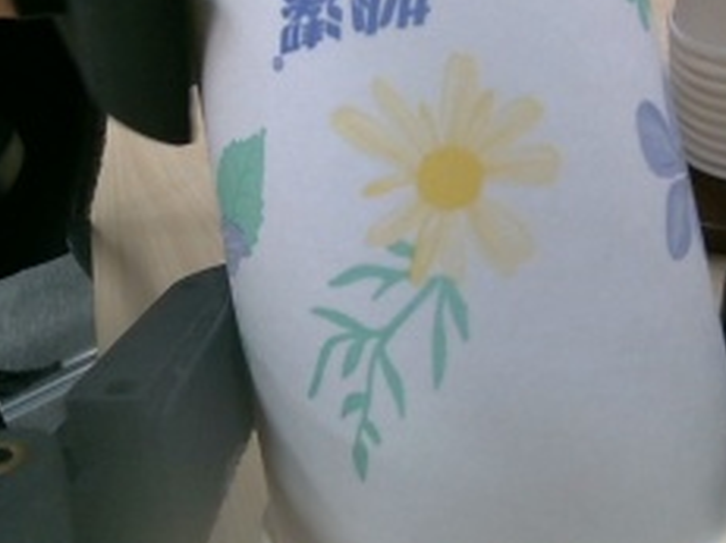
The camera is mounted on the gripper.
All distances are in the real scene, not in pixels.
direct distance point (45, 400)–point (158, 280): 940 mm
spatial distance point (117, 381) to point (133, 306): 230 mm
Euclidean distance point (438, 400) to point (117, 180): 357 mm
camera range to point (158, 280): 293 mm
estimated depth of point (117, 180): 379 mm
